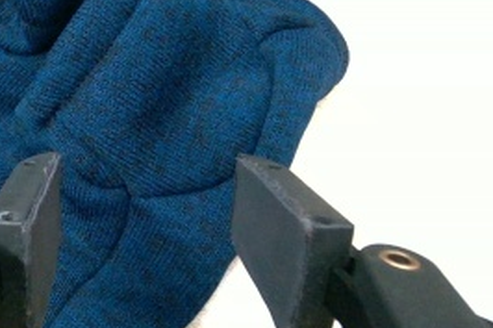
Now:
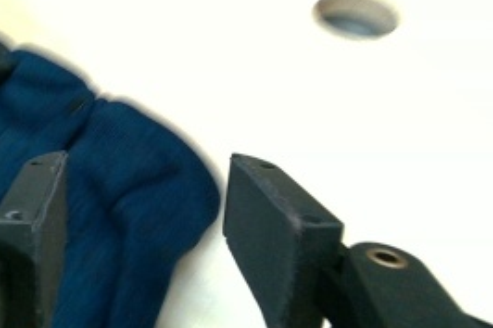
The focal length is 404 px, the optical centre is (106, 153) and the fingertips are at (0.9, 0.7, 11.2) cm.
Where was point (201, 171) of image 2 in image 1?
[332, 31]
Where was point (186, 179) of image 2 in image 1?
[322, 32]
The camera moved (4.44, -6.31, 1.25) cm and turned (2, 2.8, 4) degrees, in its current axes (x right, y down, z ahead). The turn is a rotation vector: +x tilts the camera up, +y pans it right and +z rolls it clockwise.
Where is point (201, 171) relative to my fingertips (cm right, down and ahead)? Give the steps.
Match in image 1: (332, 31)
Lens distortion: small
Without the rotation = (332, 31) rotated by (-2, -2.8, -4) degrees = (296, 35)
Disparity in y = 35 - 171 = -136 px
Pixels from centre = 35 - 153 = -118 px
Depth = (focal length * move down - pixels from centre * move ahead) / disparity = (404 * (-6.31) - (-118) * 1.25) / (-136) = (-2549.24 - (-147.5)) / (-136) = -2401.74 / (-136) = 17.7 cm
Right of the camera = (x - centre x) * depth / focal length = (201 - 106) * 17.7 / 404 = 4.2 cm
Down from the camera = (y - centre y) * depth / focal length = (171 - 153) * 17.7 / 404 = 0.8 cm
From the fingertips = (right, down, depth) - fingertips = (4.2, 0.8, 17.7) - (0.9, 0.7, 11.2) = (3.3, 0.1, 6.5) cm
Between the fingers? no
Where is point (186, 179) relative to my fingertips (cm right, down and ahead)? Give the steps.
Match in image 1: (322, 32)
Lens distortion: small
Without the rotation = (322, 32) rotated by (-2, -2.8, -4) degrees = (287, 36)
Disparity in y = 36 - 179 = -143 px
Pixels from centre = 36 - 153 = -117 px
Depth = (focal length * move down - pixels from centre * move ahead) / disparity = (404 * (-6.31) - (-117) * 1.25) / (-143) = (-2549.24 - (-146.25)) / (-143) = -2402.99 / (-143) = 16.8 cm
Right of the camera = (x - centre x) * depth / focal length = (186 - 106) * 16.8 / 404 = 3.3 cm
Down from the camera = (y - centre y) * depth / focal length = (179 - 153) * 16.8 / 404 = 1.1 cm
From the fingertips = (right, down, depth) - fingertips = (3.3, 1.1, 16.8) - (0.9, 0.7, 11.2) = (2.4, 0.4, 5.6) cm
Between the fingers? no
